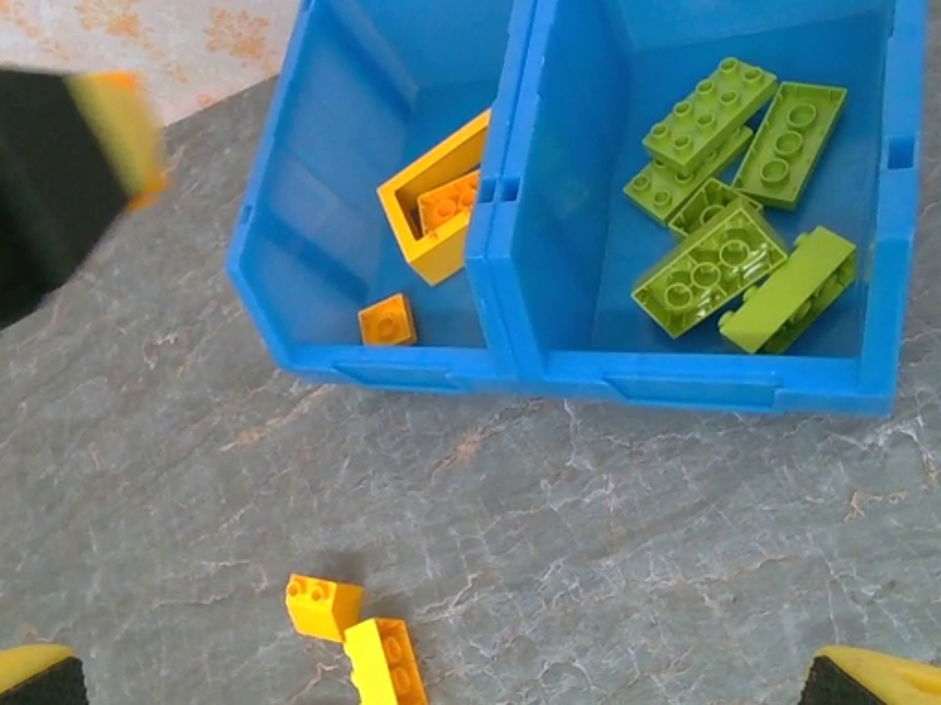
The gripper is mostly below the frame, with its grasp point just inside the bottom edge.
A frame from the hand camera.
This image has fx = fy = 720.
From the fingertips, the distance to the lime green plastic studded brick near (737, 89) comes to 36.8 centimetres.
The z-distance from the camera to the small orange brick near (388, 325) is 43.9 centimetres.
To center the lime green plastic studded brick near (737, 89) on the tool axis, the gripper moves 15.1 centimetres to the right and 5.9 centimetres up.
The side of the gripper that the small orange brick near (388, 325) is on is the left.
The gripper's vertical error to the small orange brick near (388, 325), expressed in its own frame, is 7.5 centimetres down.
